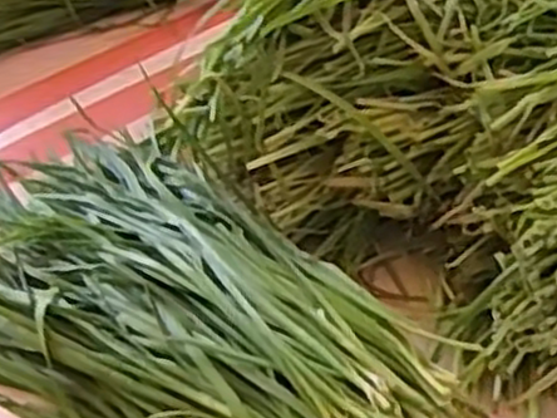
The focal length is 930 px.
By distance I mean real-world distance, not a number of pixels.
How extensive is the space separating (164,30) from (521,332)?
387mm

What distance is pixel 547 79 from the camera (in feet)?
1.62

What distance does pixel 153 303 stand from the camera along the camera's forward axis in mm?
481

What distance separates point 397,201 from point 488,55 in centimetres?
10.0

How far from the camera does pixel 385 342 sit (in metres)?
0.43

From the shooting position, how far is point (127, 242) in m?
0.51

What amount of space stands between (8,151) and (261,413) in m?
0.30

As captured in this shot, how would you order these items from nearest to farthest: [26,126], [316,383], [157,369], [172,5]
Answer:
1. [316,383]
2. [157,369]
3. [26,126]
4. [172,5]

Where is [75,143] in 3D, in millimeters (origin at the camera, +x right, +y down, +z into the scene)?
(-130, -42, 624)

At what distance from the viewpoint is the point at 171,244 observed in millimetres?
496

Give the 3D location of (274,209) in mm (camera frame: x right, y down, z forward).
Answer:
(-2, 0, 532)

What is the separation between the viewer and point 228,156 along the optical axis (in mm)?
557

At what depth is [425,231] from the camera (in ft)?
1.73

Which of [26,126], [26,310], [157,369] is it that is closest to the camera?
[157,369]

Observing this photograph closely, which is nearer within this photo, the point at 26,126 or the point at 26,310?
the point at 26,310

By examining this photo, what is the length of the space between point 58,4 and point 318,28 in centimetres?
26.3

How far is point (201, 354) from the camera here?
442 millimetres

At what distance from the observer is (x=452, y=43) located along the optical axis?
20.83 inches

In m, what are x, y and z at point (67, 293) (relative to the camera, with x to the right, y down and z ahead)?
(-0.112, 0.045, 0.511)

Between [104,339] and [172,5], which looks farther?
[172,5]

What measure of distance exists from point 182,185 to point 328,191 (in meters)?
0.09

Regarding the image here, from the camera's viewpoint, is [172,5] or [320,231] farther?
[172,5]

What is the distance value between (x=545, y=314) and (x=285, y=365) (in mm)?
134
